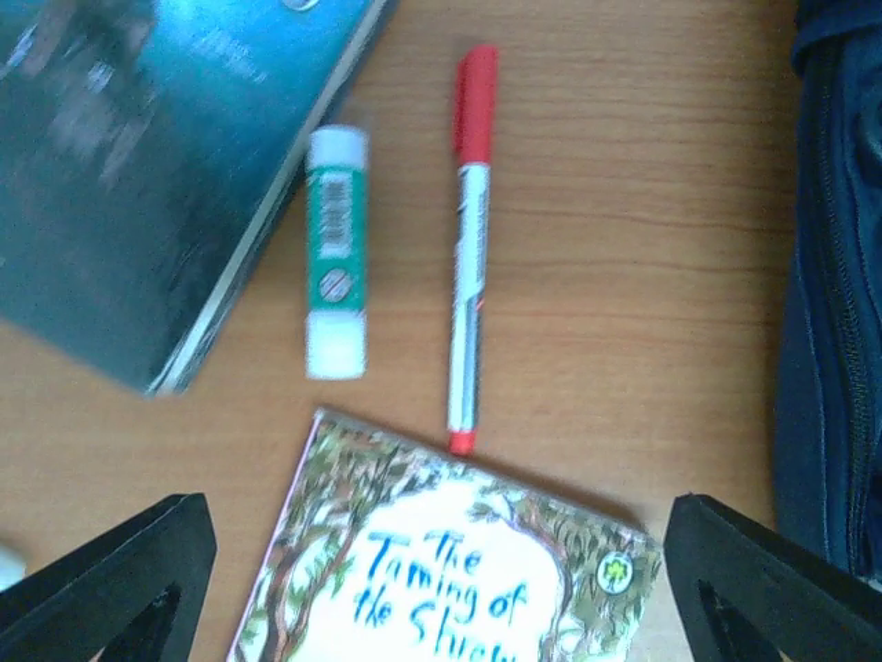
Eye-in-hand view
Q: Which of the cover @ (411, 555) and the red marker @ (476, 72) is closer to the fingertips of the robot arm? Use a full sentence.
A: Looking at the cover @ (411, 555) and the red marker, the one closer to the robot's fingers is the cover.
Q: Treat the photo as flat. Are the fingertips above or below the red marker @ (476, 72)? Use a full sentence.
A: The fingertips appear below the red marker @ (476, 72) in the photo.
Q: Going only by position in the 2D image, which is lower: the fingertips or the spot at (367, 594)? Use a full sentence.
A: The spot at (367, 594) is lower in the 2D image.
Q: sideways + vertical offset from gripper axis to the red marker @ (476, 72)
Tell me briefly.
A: Move the gripper 1.2 cm right and 7.5 cm up.
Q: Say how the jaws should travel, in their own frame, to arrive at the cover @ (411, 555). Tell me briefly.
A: It's 1.0 cm left, 8.0 cm down and 6.8 cm forward.
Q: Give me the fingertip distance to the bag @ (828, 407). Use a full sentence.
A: The separation between the fingertips and the bag @ (828, 407) measures 13.9 cm.
